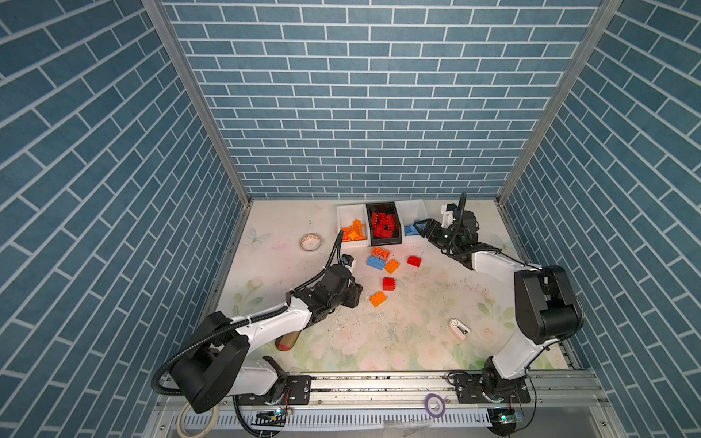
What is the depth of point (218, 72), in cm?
84.8
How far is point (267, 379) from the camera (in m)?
0.611
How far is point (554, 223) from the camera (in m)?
0.940
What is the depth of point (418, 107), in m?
0.934
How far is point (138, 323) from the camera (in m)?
0.669
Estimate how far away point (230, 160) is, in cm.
108.9
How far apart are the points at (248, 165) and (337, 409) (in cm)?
94.2
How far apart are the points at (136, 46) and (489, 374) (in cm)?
120.5
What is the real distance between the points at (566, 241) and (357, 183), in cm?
80.5
